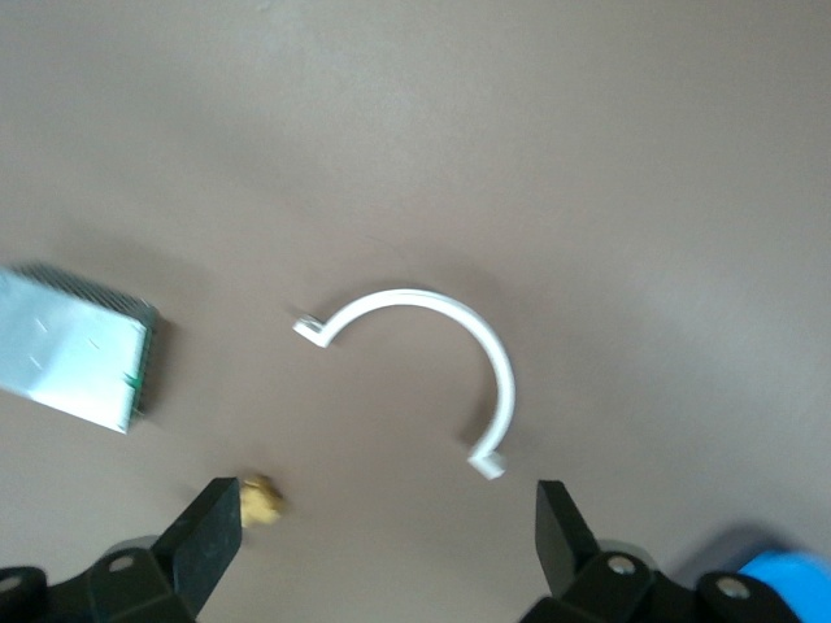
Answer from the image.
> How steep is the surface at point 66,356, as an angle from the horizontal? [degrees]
1 degree
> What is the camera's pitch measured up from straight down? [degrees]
15 degrees
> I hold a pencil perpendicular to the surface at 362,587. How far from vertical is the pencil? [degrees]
0 degrees
